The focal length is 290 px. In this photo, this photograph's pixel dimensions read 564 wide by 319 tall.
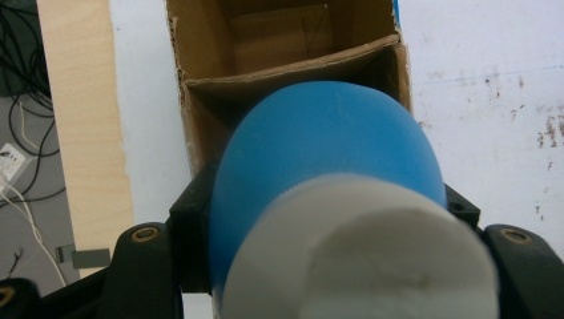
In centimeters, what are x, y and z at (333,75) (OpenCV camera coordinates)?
(2.6, -4.4, 14.8)

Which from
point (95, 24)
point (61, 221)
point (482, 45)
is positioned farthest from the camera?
point (61, 221)

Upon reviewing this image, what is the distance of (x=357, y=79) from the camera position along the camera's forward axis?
0.556ft

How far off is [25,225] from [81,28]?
1.066 metres

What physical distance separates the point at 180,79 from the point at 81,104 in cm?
26.2

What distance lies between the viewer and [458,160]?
0.284 m

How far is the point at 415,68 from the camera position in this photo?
0.920 ft

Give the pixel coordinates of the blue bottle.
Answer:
[326, 153]

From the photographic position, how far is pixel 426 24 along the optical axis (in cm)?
27.8

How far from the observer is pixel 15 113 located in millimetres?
990

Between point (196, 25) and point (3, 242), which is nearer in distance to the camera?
point (196, 25)

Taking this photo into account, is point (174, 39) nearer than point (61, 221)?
Yes

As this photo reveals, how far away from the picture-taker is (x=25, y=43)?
3.003 ft

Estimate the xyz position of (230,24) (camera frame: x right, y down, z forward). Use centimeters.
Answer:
(-5.0, -13.2, 27.9)

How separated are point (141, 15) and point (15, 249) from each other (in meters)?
1.199

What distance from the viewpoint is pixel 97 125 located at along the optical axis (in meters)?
0.319

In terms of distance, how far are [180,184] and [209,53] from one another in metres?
0.164

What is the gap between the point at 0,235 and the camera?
3.385 ft
